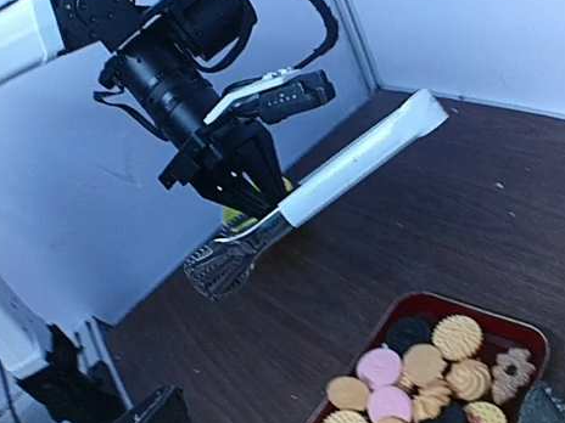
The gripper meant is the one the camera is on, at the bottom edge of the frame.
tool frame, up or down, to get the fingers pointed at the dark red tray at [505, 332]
down
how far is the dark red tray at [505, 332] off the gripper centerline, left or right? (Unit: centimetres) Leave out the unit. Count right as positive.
14.9
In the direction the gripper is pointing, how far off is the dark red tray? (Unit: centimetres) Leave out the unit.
21.1
